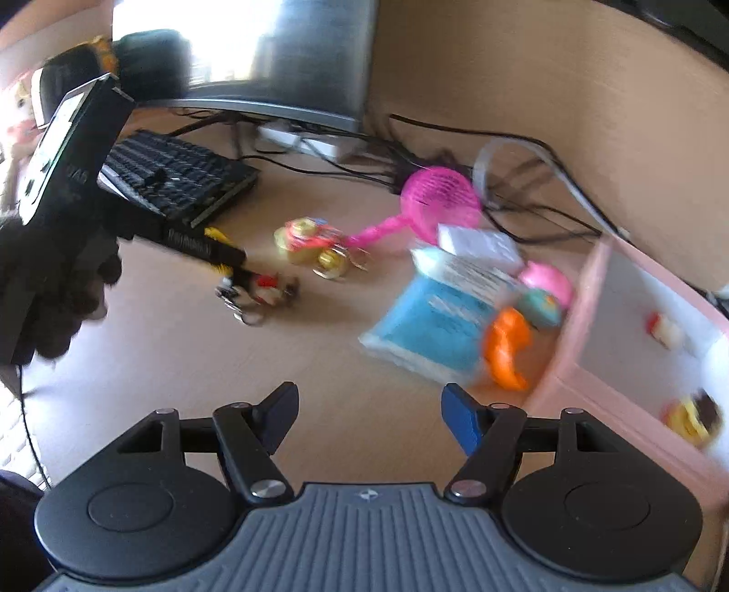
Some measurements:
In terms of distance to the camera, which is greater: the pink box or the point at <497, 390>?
the point at <497, 390>
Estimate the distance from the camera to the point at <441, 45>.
338mm
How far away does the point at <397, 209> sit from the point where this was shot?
389mm
